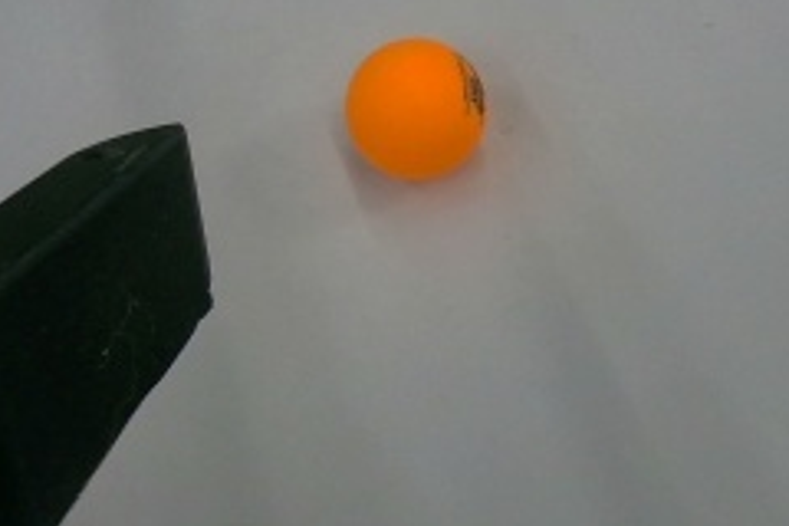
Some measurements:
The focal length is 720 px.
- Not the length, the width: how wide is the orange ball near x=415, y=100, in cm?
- The orange ball near x=415, y=100: about 3.8 cm.
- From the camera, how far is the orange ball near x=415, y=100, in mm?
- Depth: 191 mm.
